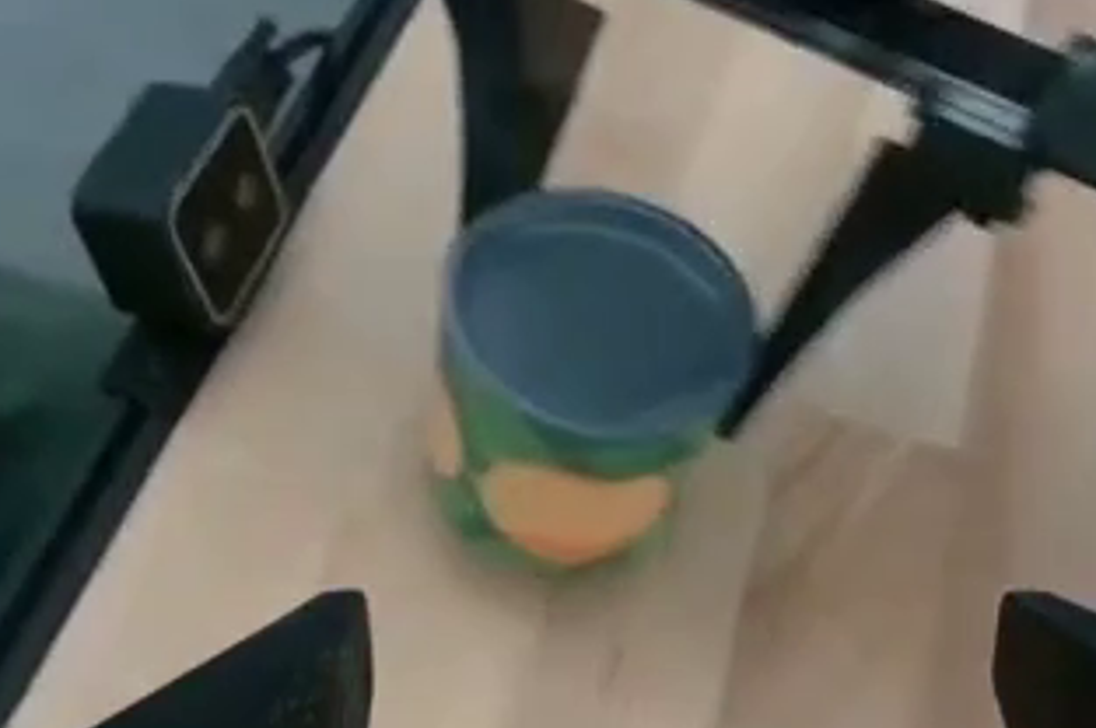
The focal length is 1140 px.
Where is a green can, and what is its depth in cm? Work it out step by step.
Location: (597, 323)
Endpoints: (572, 568), (613, 192)
Span in the image = √((613 - 572)² + (568 - 192)²) = 378 px
Physical span ≈ 8.2 cm
Depth = focal length × physical span / span in the image = 1140 × 8.2 / 378 = 24.7 cm
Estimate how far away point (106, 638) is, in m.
0.256
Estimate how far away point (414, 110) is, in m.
0.346
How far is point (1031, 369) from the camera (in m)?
0.309
